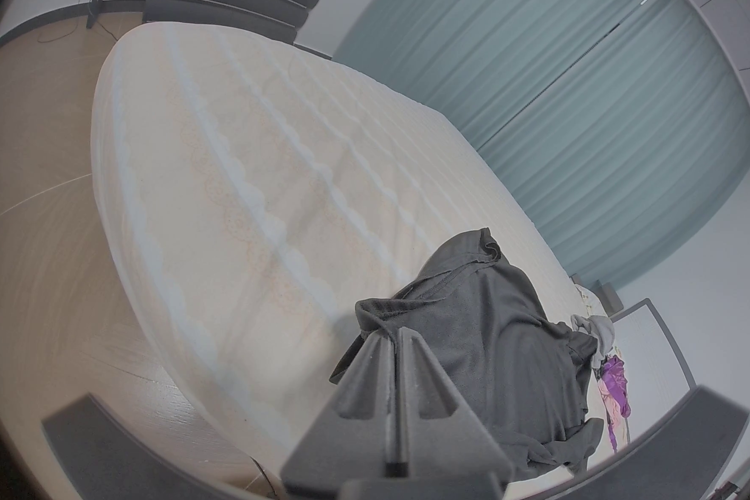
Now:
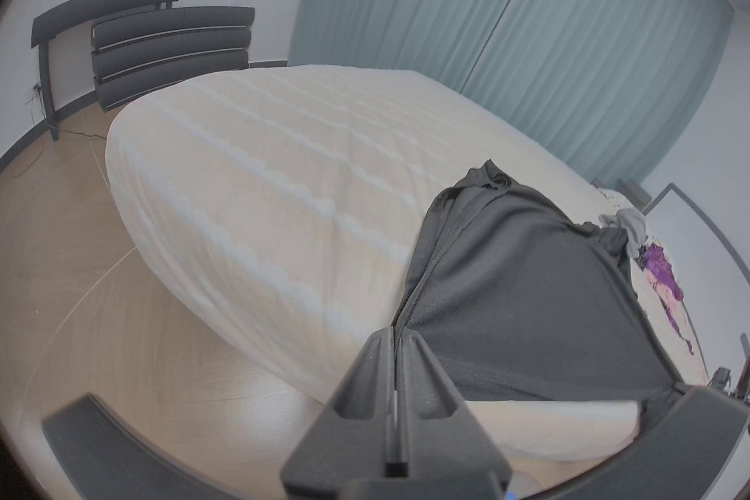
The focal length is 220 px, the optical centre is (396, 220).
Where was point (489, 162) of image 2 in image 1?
[485, 230]
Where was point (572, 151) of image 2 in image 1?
[561, 239]
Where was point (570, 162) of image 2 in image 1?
[556, 249]
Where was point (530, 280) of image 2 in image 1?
[488, 388]
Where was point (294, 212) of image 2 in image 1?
[232, 221]
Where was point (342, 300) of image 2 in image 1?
[244, 366]
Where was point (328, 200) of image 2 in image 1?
[281, 221]
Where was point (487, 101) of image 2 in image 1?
[499, 167]
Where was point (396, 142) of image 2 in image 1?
[396, 178]
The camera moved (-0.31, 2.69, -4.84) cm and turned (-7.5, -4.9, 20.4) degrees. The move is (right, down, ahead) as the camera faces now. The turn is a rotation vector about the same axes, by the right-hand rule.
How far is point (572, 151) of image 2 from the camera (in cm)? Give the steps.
Match in image 1: (561, 239)
Lens distortion: too large to triangulate
Depth by eye: about 136.3 cm
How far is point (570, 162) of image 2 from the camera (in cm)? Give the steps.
Match in image 1: (556, 249)
Lens distortion: too large to triangulate
Depth by eye: about 141.3 cm
